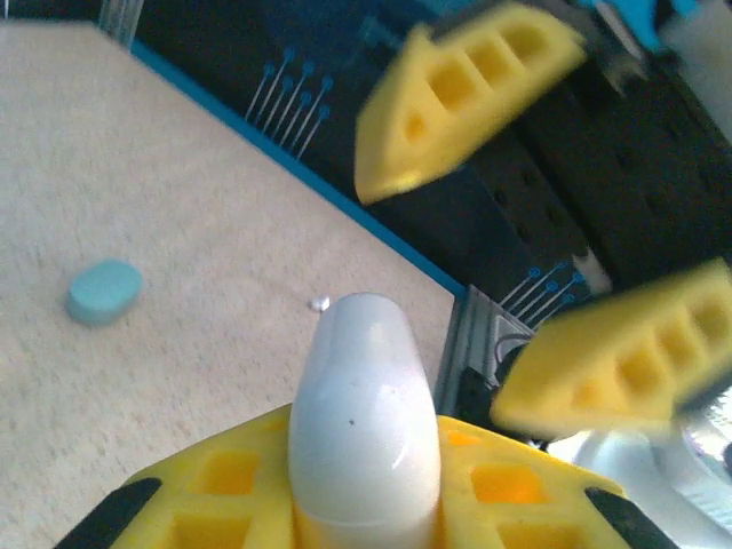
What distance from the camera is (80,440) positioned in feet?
0.952

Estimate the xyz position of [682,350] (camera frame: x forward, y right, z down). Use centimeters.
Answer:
(10.3, 7.4, 1.8)

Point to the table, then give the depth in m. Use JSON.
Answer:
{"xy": [173, 229], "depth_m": 0.470}

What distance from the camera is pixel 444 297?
27.09 inches

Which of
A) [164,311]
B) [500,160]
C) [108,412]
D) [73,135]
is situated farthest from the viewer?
[73,135]

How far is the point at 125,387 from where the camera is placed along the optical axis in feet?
1.082

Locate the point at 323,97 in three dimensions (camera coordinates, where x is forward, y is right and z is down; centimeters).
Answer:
(69.7, -6.7, -27.6)

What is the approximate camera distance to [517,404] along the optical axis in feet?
0.328

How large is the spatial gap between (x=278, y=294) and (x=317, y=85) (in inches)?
14.74

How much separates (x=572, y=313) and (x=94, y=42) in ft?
2.518

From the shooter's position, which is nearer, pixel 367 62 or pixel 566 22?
pixel 566 22

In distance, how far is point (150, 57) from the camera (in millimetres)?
741

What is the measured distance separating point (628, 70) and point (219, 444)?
143 millimetres

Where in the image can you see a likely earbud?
[318,302]

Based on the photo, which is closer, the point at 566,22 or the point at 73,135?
the point at 566,22

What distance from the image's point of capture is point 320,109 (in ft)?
2.317

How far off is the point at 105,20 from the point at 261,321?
23.85 inches

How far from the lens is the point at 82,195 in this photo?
1.428ft

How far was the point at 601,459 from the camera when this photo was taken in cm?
59.7
